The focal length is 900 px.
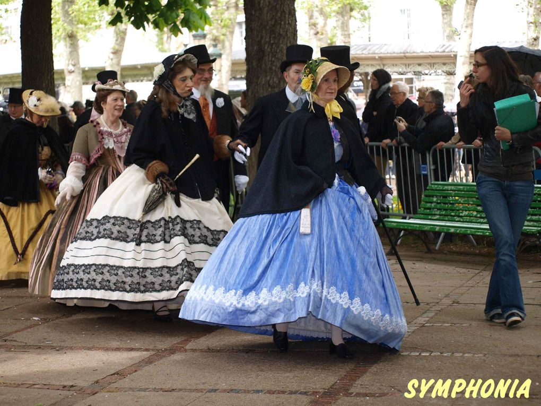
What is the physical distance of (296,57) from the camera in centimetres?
711

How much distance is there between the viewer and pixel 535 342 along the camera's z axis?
569 cm

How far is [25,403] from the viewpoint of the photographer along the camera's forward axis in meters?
4.77

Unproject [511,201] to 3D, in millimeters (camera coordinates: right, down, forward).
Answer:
(1683, -11, 6273)

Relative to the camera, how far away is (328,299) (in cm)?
518

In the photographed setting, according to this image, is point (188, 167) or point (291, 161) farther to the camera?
point (188, 167)

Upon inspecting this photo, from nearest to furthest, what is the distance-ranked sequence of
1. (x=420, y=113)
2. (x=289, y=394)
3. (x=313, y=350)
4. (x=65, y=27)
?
1. (x=289, y=394)
2. (x=313, y=350)
3. (x=420, y=113)
4. (x=65, y=27)

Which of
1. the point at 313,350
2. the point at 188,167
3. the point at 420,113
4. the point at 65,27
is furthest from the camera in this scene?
the point at 65,27

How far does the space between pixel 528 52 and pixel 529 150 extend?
7.80 m

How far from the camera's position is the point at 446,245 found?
1025 cm

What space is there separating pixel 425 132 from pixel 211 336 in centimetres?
489

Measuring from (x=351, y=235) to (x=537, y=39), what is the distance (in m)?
24.1

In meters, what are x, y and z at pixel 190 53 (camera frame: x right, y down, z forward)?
(-0.64, -1.20, 7.21)

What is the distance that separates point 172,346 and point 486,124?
2.67m

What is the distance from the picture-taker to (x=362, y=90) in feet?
166

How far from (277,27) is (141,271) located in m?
3.99

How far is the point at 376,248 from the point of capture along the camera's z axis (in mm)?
5449

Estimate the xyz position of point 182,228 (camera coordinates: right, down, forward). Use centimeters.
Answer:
(-64, 19, 655)

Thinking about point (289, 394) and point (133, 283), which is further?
point (133, 283)

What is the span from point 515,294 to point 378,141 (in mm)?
5358

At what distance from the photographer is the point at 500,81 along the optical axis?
6.31m

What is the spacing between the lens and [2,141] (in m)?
8.87

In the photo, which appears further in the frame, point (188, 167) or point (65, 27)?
point (65, 27)
